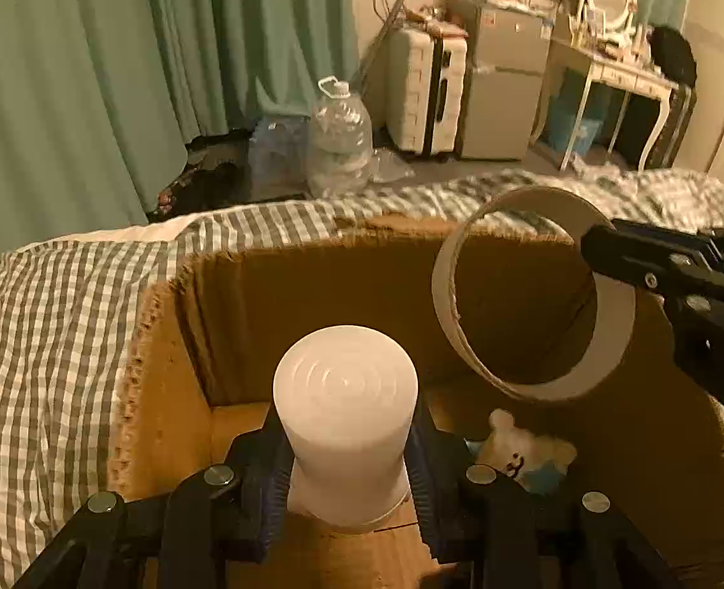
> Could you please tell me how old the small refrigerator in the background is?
I'm sorry, but I can't tell the refrigerator's age from this photo.
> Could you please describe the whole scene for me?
A black gripper is holding a white cylindrical object over an open box, with a small plush toy inside the box and a ring held by another black gripper at the right. The box rests on a checkered cloth. Behind it are green curtains, a large clear water jug, a white suitcase, a small fridge and a white table with curved legs.
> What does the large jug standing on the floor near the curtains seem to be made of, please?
It seems to be made of clear plastic.
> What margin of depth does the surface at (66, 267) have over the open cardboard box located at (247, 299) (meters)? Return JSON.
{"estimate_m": 0.154}
